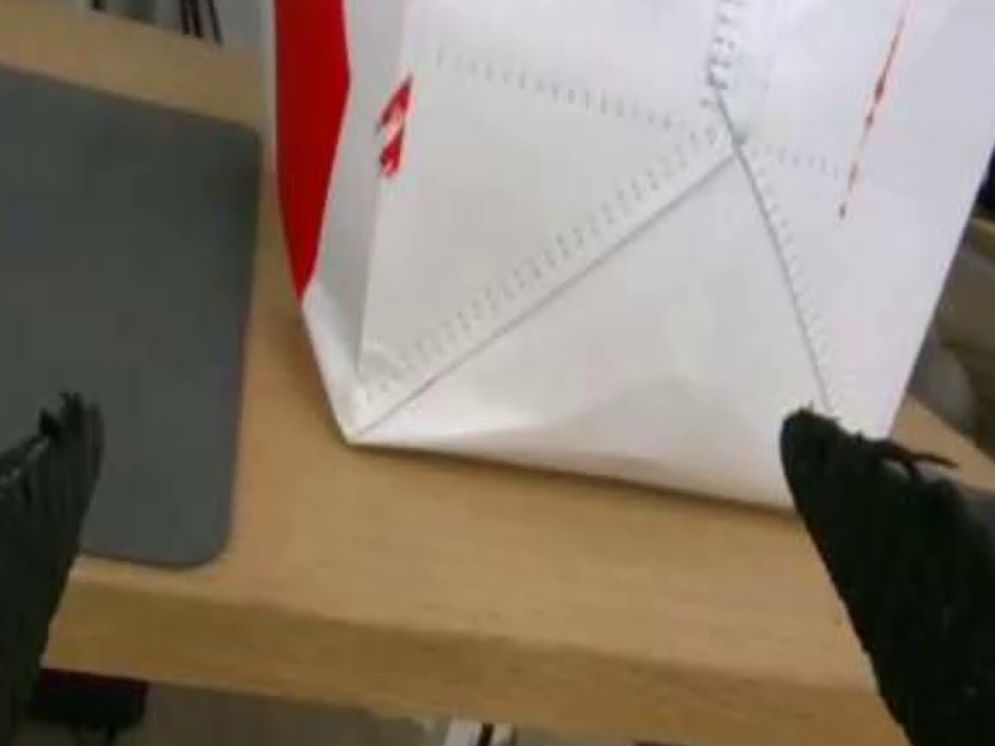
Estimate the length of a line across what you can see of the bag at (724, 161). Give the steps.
Real size ≈ 22.8 cm
Edge pixels: (276, 161), (988, 161)
Size in the image = 988 − 276 = 712 px
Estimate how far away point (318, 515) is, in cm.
23.3
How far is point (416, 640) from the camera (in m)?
0.21
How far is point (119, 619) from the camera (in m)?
0.20
